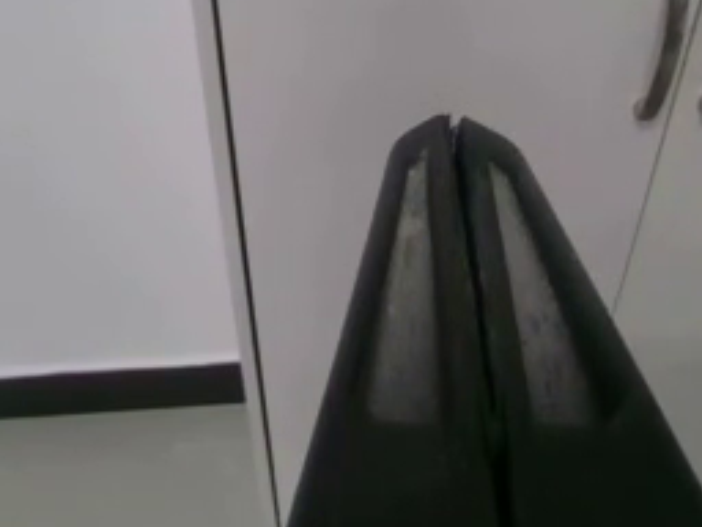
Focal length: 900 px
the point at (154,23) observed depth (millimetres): 823
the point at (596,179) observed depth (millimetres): 594
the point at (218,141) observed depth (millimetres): 525
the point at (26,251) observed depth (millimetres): 1012
